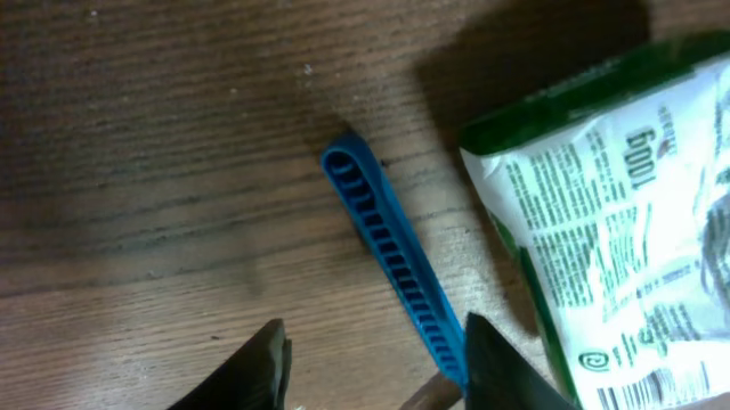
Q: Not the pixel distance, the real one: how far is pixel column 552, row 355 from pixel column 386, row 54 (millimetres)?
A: about 87 millimeters
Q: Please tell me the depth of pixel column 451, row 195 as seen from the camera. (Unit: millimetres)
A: about 102 millimeters
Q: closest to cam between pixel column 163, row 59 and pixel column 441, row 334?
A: pixel column 163, row 59
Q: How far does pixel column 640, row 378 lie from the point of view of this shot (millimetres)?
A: about 89 millimeters
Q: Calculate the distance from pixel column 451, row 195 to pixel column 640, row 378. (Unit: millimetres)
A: about 64 millimeters
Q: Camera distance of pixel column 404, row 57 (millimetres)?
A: about 88 millimeters
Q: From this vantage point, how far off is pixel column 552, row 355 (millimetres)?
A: about 95 millimeters
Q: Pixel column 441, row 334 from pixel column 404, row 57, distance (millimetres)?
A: about 80 millimeters
